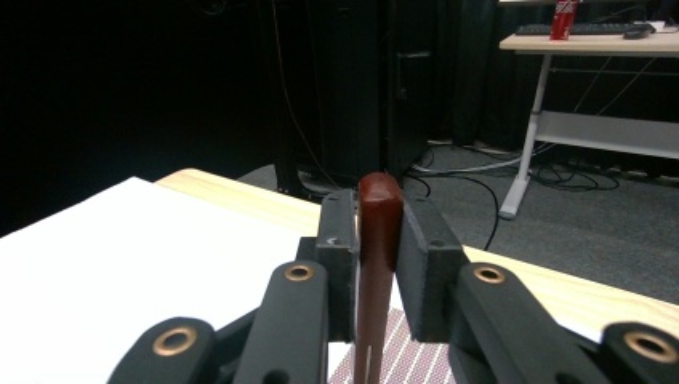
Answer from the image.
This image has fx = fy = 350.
true distance the spot at (500,149) to the spot at (301,164) = 126.5 centimetres
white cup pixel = not in frame
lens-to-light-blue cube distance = no light-blue cube visible
viewer distance to the spot at (404,336) = 28.9 centimetres
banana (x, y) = not visible
the brown-handled utensil distance from lens = 9.2 centimetres
